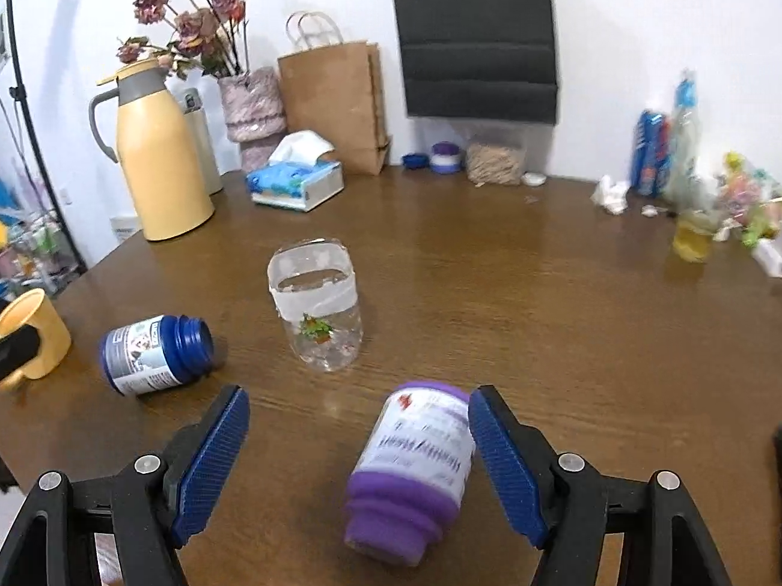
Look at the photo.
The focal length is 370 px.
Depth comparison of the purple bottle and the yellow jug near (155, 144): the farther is the yellow jug.
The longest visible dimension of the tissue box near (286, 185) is 167 millimeters.
